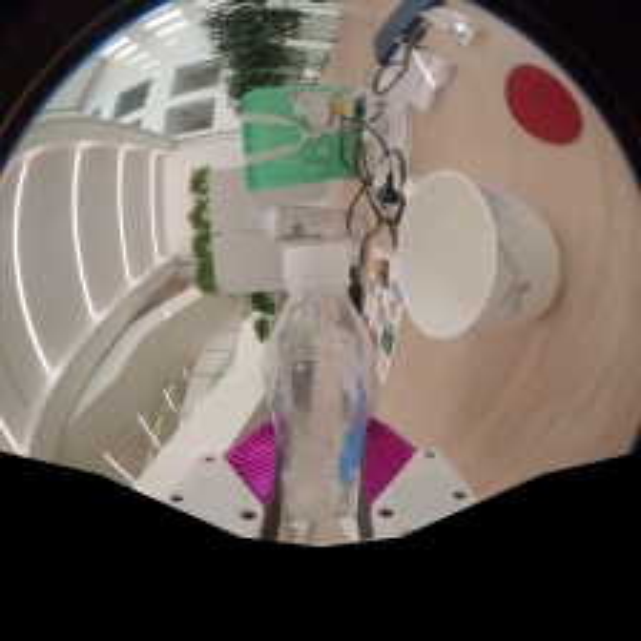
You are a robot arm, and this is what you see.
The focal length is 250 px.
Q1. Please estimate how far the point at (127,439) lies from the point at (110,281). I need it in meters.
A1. 3.689 m

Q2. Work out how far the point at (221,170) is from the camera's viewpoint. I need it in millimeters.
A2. 2268 mm

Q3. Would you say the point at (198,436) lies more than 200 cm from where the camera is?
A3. yes

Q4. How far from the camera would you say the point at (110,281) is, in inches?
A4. 170.7 in

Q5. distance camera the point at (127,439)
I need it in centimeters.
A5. 327.7 cm

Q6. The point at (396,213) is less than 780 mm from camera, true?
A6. yes

